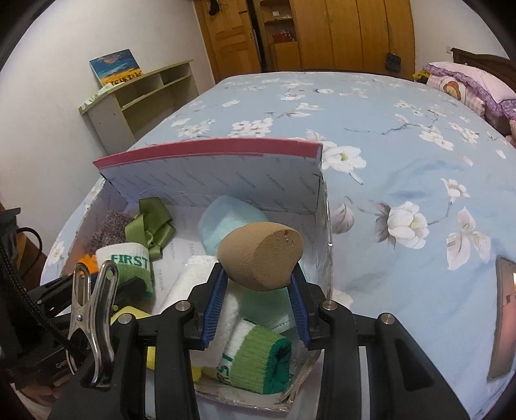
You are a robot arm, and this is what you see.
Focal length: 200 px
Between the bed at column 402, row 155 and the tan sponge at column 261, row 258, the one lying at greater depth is the bed.
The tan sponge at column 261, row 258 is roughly 4.4 cm across.
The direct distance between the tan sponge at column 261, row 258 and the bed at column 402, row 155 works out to 30.6 cm.
